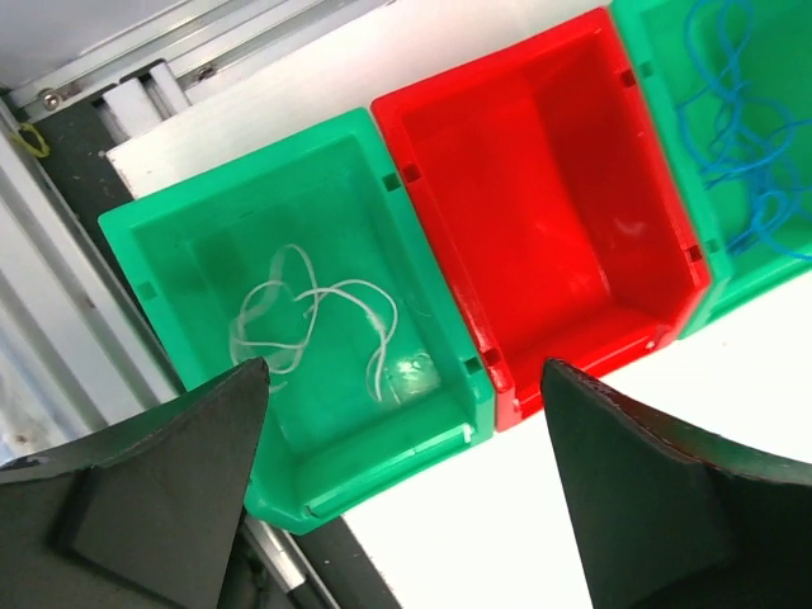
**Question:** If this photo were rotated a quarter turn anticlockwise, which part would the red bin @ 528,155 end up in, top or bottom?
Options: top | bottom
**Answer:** top

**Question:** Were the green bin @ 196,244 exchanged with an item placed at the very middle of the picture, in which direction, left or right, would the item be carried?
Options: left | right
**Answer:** left

